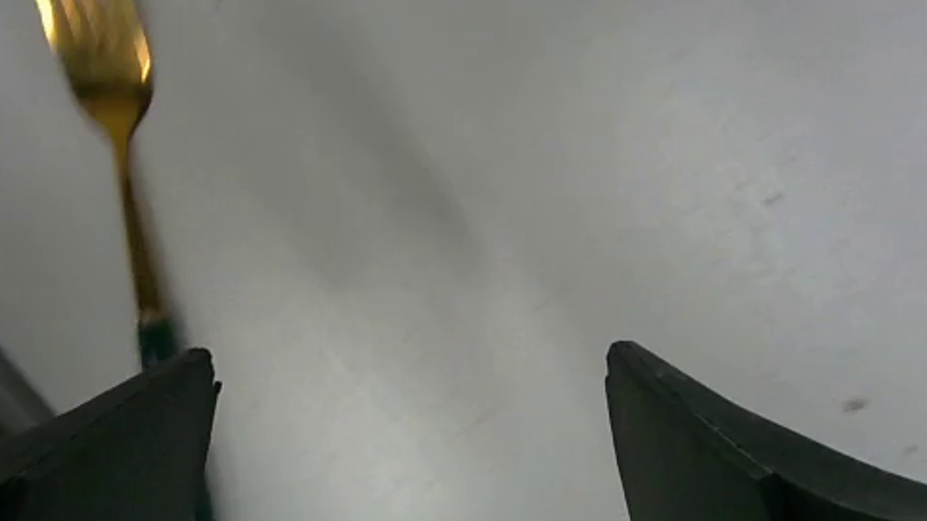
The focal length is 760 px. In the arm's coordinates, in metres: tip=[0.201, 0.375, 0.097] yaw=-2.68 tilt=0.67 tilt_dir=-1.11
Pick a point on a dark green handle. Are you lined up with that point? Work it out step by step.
Dark green handle: pixel (158, 336)
Going straight down, the gripper lands at: (418, 284)
Gap right in the image ≈ -0.075 m
Gap up in the image ≈ -0.014 m
Image right, in the arm's axes = (cos(yaw), sin(yaw)) = (cos(-2.68), sin(-2.68)) = (-0.895, -0.445)
Image up, in the arm's axes = (-sin(yaw), cos(yaw)) = (0.445, -0.895)
Move = gap right · image right + gap up · image up = -0.075 · (-0.895, -0.445) + (-0.014) · (0.445, -0.895) = (0.061, 0.046) m
Goal = tip + move = (0.201, 0.375) + (0.061, 0.046) = (0.262, 0.421) m
Length of the move = √(0.061² + 0.046²) = 0.076 m
Lined up (within 0.02 m)? 0.076 ≥ 0.02, so no
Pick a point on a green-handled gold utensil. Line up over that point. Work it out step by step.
Green-handled gold utensil: pixel (85, 0)
Going straight down, the gripper lands at: (418, 284)
Gap right in the image ≈ -0.085 m
Gap up in the image ≈ 0.078 m
Image right, in the arm's axes = (cos(yaw), sin(yaw)) = (cos(-2.68), sin(-2.68)) = (-0.895, -0.445)
Image up, in the arm's axes = (-sin(yaw), cos(yaw)) = (0.445, -0.895)
Move = gap right · image right + gap up · image up = -0.085 · (-0.895, -0.445) + 0.078 · (0.445, -0.895) = (0.111, -0.032) m
Goal = tip + move = (0.201, 0.375) + (0.111, -0.032) = (0.312, 0.343) m
Length of the move = √(0.111² + (-0.032)²) = 0.116 m
Lined up to begin with (within 0.02 m)? 0.116 ≥ 0.02, so no
